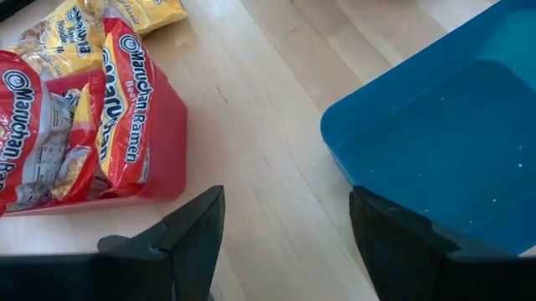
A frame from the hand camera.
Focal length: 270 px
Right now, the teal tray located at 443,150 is 17.8 cm from the gripper tips.
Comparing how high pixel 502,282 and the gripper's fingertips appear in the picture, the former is lower.
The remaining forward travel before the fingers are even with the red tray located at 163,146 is 11.3 cm.
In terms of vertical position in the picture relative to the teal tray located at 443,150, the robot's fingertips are further down.
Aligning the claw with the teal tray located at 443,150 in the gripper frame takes 13.5 cm right and 2.3 cm down.
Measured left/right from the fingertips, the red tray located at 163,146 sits 9.6 cm left.
